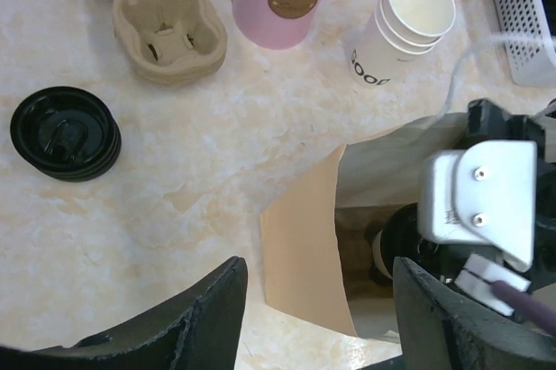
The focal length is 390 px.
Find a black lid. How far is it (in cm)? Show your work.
Position in the image: (64, 130)
Opposite edges: (37, 168), (96, 98)
Apparent size = √((96 − 37)² + (168 − 98)²) = 92 px
Physical size ≈ 8.9 cm
Depth = focal length × physical size / apparent size = 390 × 8.9 / 92 = 37.7 cm
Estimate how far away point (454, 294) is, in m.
0.105
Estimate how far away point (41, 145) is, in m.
0.379
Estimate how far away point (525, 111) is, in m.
0.649
